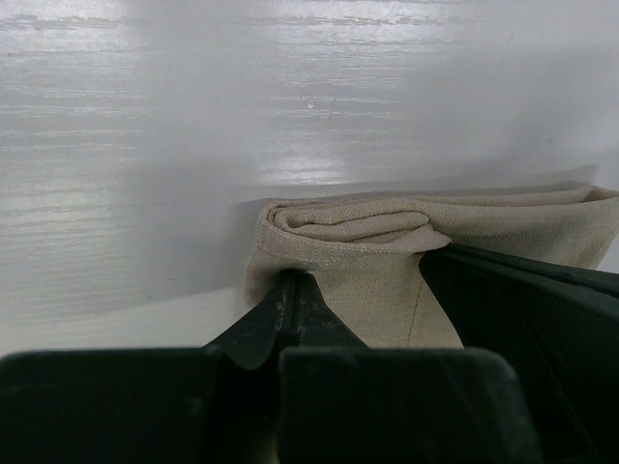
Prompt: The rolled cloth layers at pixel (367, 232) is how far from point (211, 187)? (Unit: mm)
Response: Close to 59 mm.

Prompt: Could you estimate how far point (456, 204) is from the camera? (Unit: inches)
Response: Depth: 6.2 in.

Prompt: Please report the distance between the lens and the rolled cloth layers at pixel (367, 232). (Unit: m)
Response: 0.143 m, roughly.

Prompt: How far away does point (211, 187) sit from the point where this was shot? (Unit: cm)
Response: Close to 12.8 cm.

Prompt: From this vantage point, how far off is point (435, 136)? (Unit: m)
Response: That's 0.143 m.

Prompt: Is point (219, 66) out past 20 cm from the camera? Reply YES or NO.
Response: NO

